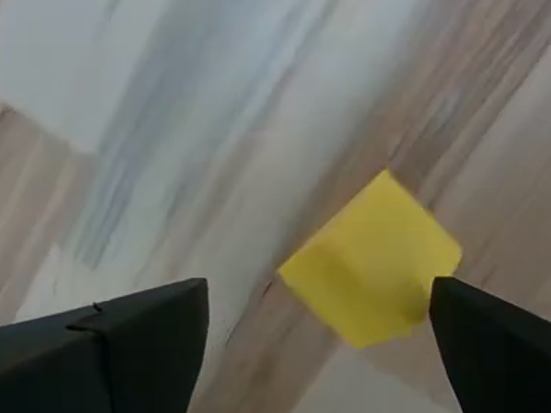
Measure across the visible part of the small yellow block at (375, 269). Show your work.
Actual span ≈ 3.9 cm
Opposite edges: (324, 321), (430, 215)
Apparent span = sqrt((430 - 324)^2 + (321 - 215)^2) = 150 px
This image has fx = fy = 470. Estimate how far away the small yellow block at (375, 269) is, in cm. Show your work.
Distance = focal length * actual span / apparent span = 470 * 3.9 / 150 = 12.2 cm
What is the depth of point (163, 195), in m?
0.143
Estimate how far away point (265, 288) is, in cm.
14.4
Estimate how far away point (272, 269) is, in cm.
14.3
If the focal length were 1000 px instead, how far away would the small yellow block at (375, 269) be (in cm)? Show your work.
Distance = focal length * actual span / apparent span = 1000 * 3.9 / 150 = 26.0 cm
